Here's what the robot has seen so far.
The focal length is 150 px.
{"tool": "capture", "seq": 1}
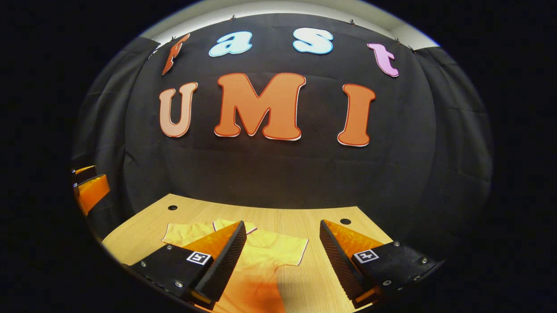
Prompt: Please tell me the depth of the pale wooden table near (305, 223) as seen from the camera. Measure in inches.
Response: Roughly 20.7 in

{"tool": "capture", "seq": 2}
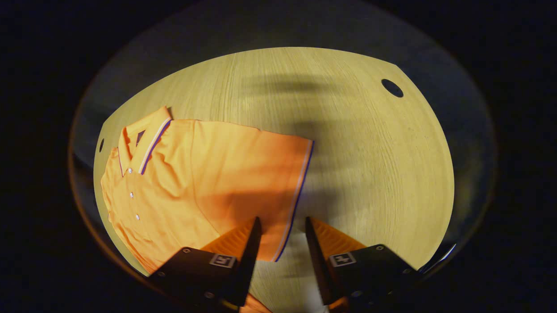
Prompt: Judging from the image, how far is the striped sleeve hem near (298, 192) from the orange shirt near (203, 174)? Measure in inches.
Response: Roughly 4.3 in

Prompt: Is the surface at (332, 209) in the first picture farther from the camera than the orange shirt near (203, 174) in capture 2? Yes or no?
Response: Yes

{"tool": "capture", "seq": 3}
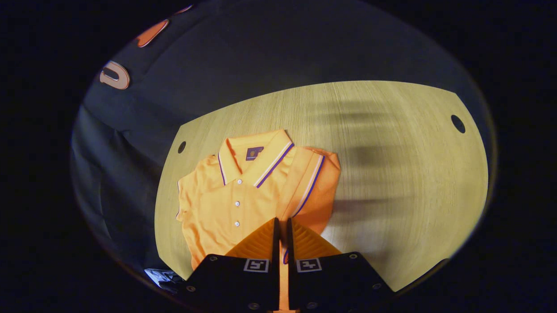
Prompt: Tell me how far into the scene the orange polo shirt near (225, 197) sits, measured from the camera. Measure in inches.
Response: Roughly 10.3 in

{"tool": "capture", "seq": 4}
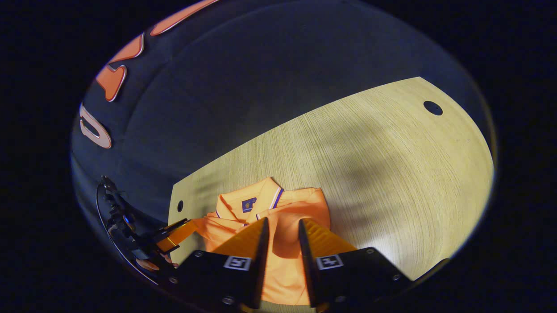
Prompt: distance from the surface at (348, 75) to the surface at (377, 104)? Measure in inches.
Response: Roughly 3.9 in

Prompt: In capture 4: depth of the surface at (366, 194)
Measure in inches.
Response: Roughly 7.0 in

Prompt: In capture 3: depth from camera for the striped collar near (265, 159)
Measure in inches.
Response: Roughly 9.7 in

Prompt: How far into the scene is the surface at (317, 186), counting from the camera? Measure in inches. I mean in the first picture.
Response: Roughly 24.6 in

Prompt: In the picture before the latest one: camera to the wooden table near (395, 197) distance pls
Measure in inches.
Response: Roughly 5.8 in

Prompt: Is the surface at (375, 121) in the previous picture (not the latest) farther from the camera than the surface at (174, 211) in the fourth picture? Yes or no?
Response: No

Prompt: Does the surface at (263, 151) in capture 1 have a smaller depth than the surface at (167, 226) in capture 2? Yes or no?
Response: No

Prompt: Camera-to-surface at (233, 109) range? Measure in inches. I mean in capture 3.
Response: Roughly 15.7 in

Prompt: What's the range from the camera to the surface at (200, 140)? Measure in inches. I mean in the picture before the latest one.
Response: Roughly 16.0 in

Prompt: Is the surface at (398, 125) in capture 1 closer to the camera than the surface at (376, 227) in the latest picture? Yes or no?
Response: No

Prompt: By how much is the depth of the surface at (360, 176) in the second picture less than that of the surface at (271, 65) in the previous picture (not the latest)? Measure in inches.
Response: 4.3 in

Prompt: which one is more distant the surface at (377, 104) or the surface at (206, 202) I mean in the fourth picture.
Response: The surface at (206, 202)

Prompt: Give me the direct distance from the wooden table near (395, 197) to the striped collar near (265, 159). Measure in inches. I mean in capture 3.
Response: Roughly 8.7 in

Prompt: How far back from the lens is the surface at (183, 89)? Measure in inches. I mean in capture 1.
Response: Roughly 19.9 in

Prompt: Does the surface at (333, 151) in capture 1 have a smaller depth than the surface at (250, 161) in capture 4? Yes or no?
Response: No

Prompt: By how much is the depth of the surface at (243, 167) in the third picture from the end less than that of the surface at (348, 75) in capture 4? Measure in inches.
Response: 3.4 in

